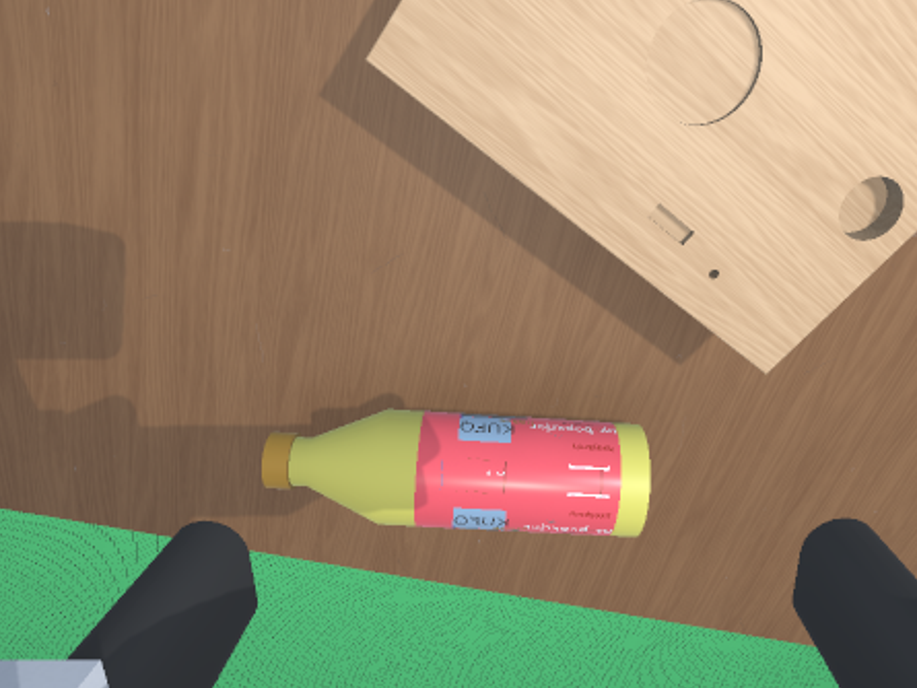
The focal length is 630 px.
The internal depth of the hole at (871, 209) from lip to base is 13mm.
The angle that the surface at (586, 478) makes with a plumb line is 55 deg.
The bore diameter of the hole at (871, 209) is 26mm.
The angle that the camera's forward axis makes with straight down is 25 deg.
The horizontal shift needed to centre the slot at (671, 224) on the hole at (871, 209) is 81mm.
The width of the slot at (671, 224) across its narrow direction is 7mm.
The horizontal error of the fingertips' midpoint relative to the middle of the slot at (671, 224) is 69mm.
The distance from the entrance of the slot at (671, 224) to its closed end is 4mm.
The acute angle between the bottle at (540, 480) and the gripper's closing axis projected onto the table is 5 deg.
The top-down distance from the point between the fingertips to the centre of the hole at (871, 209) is 149mm.
